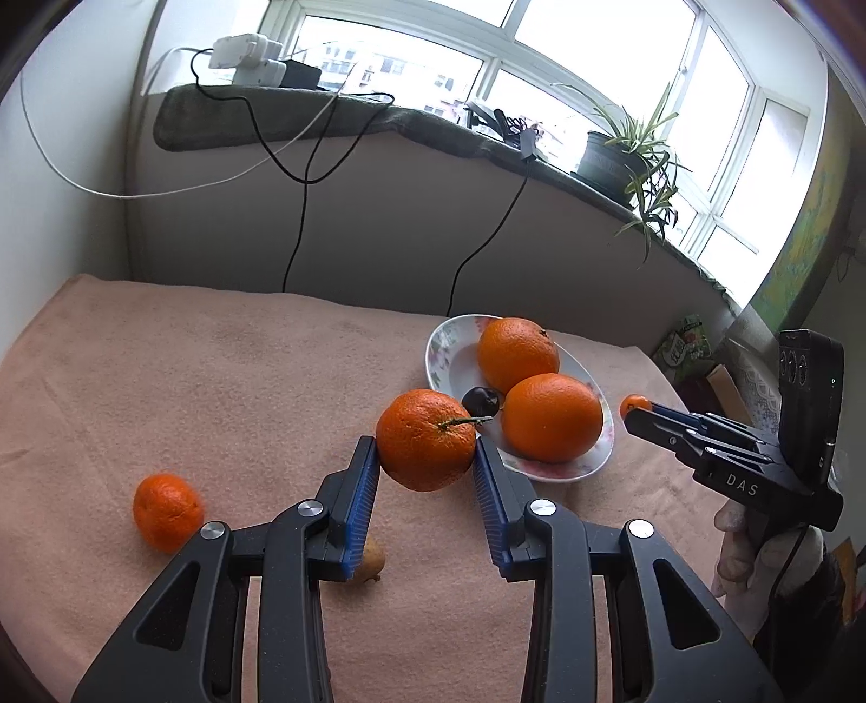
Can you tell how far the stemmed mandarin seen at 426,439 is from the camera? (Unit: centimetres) 10
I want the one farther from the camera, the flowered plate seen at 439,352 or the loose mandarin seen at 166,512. flowered plate
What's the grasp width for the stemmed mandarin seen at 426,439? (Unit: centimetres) 3
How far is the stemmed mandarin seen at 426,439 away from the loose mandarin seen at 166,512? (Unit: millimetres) 130
